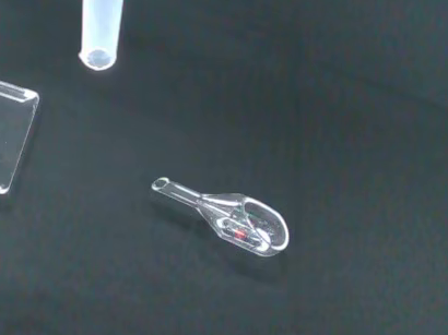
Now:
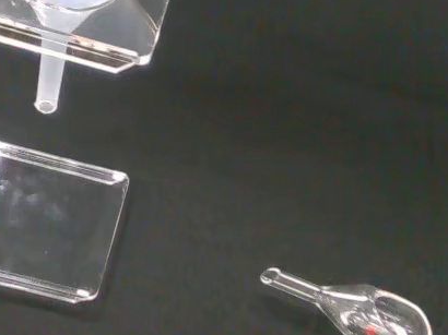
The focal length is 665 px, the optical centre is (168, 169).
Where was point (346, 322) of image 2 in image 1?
[221, 226]
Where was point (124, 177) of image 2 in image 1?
[34, 95]
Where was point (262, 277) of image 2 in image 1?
[153, 185]
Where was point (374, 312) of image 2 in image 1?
[244, 218]
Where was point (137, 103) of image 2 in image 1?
[49, 35]
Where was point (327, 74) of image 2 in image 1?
[218, 30]
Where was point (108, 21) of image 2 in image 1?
out of view
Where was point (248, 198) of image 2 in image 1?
[145, 123]
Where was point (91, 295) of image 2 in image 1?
[3, 189]
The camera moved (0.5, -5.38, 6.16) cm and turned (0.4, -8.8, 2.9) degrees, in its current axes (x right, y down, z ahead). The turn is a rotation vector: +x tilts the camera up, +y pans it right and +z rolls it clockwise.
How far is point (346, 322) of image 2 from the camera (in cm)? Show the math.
Match in image 1: (221, 226)
Lens distortion: small
Without the rotation = (221, 226) rotated by (-0.4, 8.8, -2.9) degrees = (329, 227)
Disparity in y = 227 - 322 = -95 px
Pixels from centre = 227 - 169 = 58 px
Depth = (focal length * move down - pixels from centre * move ahead) / disparity = (665 * (-5.38) - 58 * 6.16) / (-95) = (-3577.7 - 357.28) / (-95) = -3934.98 / (-95) = 41.4 cm
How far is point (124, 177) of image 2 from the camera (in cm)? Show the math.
Match in image 1: (34, 95)
Lens distortion: small
Without the rotation = (34, 95) rotated by (-0.4, 8.8, -2.9) degrees = (135, 105)
Disparity in y = 105 - 177 = -72 px
Pixels from centre = 105 - 169 = -64 px
Depth = (focal length * move down - pixels from centre * move ahead) / disparity = (665 * (-5.38) - (-64) * 6.16) / (-72) = (-3577.7 - (-394.24)) / (-72) = -3183.46 / (-72) = 44.2 cm
